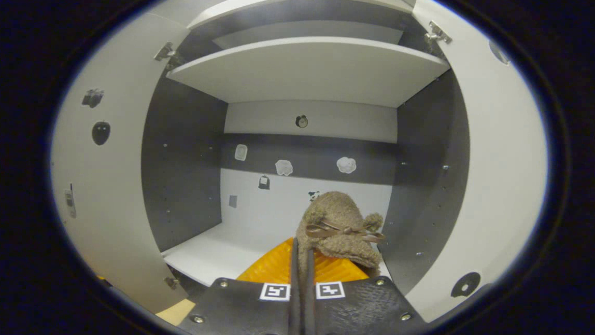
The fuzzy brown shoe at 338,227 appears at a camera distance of 12.8 cm.
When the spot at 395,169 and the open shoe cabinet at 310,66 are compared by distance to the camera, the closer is the open shoe cabinet at 310,66.
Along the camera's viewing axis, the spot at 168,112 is 25.1 cm out.
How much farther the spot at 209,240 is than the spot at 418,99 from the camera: 12.8 cm.
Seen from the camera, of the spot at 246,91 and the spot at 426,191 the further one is the spot at 246,91.
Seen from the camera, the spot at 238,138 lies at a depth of 47.1 cm.
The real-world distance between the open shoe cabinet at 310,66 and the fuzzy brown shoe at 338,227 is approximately 28.6 cm.
